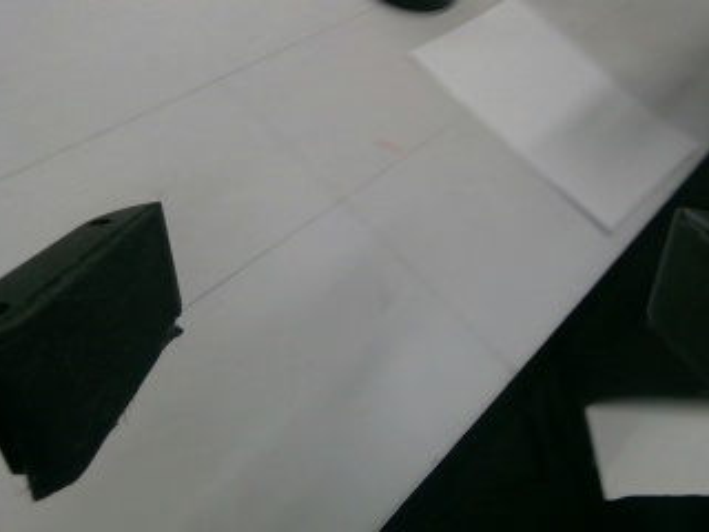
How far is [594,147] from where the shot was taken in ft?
0.862

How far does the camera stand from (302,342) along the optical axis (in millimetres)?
189

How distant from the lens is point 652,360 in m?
0.225

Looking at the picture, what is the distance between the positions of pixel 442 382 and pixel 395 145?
0.120 meters

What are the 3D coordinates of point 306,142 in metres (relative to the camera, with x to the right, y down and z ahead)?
(-0.023, -0.060, 0.235)

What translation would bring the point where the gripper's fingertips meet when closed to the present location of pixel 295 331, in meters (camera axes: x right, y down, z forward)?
(-0.034, 0.030, 0.083)

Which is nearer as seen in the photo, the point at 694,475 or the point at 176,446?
the point at 176,446

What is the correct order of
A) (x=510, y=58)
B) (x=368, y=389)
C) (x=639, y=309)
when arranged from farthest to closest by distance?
(x=510, y=58)
(x=639, y=309)
(x=368, y=389)

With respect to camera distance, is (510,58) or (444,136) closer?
(444,136)

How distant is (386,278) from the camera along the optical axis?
0.207 meters

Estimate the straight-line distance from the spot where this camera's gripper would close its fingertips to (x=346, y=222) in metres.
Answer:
0.112

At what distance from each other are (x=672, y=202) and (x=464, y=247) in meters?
0.137

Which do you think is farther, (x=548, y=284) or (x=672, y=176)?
(x=672, y=176)

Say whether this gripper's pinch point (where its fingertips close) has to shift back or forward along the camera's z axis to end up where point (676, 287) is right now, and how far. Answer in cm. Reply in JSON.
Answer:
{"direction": "back", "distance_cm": 2.9}

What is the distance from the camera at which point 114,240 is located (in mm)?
72

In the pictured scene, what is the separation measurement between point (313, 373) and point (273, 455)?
0.032 meters

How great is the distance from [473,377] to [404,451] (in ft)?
0.134

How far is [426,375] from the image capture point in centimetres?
19.0

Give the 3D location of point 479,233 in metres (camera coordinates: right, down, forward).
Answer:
(0.059, -0.015, 0.225)

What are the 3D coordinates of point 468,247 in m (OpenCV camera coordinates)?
(0.053, -0.009, 0.220)

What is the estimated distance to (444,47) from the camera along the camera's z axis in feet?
0.928

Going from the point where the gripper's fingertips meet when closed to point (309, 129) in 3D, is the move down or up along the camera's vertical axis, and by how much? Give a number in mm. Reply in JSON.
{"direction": "up", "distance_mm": 63}

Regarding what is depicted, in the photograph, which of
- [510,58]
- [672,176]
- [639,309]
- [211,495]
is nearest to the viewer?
[211,495]

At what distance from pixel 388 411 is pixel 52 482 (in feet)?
0.434

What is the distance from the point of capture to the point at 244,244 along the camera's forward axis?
20.5 centimetres

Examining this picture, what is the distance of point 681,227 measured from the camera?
0.251 ft

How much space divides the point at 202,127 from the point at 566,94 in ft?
0.680
